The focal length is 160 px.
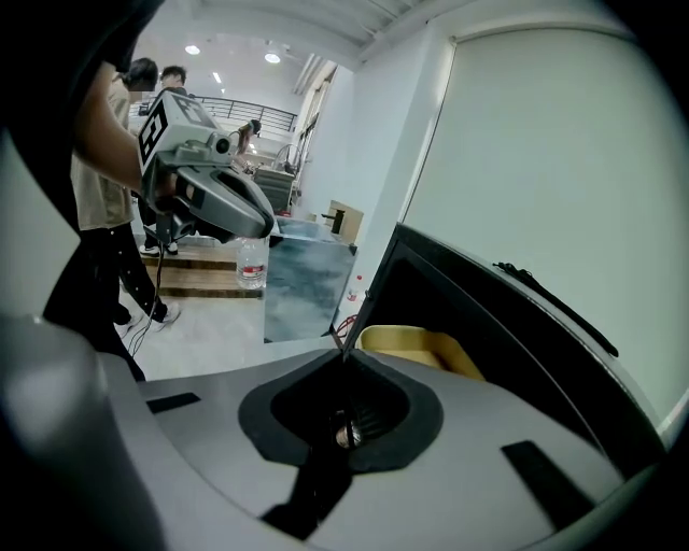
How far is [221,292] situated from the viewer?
4.195ft

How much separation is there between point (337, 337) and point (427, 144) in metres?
1.523

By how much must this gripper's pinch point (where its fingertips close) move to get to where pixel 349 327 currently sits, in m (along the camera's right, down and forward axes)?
(0.034, 0.330, 0.974)

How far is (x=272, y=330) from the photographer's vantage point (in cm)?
105.4

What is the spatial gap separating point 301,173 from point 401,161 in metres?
2.359

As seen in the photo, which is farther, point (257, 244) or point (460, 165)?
point (257, 244)

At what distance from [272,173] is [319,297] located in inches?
67.78

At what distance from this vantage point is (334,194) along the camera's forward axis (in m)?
1.435

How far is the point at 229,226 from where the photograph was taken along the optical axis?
12.7 cm

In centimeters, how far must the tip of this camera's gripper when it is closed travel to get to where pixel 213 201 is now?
15.4

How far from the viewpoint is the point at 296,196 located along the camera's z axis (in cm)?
262.0

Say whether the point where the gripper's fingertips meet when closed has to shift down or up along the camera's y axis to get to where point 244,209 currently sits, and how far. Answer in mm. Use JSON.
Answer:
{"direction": "up", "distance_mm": 108}

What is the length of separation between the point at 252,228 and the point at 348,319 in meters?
1.030

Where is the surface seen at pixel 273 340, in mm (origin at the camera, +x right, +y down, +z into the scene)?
(-532, 514, 1106)

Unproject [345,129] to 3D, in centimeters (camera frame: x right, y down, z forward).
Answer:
(-0.3, -145.1, 135.2)

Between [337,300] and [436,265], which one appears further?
[337,300]

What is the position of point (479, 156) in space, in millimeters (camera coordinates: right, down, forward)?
(694, -597, 592)

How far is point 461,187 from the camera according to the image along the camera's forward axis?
70.3cm

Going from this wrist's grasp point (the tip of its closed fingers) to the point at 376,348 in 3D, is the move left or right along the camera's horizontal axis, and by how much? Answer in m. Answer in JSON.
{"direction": "right", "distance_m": 0.047}

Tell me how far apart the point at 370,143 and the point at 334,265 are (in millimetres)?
919

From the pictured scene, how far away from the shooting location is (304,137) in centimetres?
421.9

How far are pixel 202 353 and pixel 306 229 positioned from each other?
3.872 feet

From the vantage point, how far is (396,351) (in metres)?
0.210

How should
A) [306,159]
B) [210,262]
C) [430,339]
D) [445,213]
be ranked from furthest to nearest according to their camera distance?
1. [306,159]
2. [210,262]
3. [445,213]
4. [430,339]

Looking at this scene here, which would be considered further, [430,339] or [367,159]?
[367,159]

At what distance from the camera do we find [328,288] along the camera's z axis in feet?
3.554

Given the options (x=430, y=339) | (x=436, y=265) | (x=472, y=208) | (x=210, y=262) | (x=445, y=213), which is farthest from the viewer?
(x=210, y=262)
